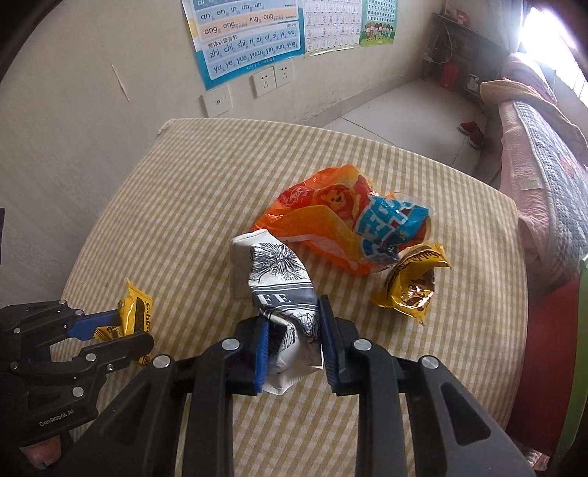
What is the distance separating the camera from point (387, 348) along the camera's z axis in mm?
148

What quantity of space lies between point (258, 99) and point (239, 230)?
0.637m

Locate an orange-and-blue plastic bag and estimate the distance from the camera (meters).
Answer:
[341, 224], 0.147 meters

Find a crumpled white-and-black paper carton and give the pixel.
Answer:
(277, 279)

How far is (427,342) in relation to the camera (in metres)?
0.146

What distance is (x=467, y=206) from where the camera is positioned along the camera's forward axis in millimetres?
200

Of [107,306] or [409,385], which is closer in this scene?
[409,385]

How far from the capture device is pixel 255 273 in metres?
0.110

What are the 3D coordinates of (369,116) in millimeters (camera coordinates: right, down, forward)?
(396, -696, 1005)

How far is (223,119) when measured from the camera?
0.284 meters

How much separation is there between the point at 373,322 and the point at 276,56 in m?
0.773

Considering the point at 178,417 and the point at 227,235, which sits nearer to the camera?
the point at 178,417

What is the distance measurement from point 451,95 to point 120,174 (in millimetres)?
2255

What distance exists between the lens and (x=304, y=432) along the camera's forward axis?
12.3cm

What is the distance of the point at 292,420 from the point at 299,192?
0.178 meters

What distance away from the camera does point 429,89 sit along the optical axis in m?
1.249

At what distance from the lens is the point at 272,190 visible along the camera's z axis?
0.215 meters

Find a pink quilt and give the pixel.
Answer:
(544,153)

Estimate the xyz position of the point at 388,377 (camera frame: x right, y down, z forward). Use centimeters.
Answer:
(3.1, 4.2, 6.0)

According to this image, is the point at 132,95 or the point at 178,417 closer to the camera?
the point at 178,417
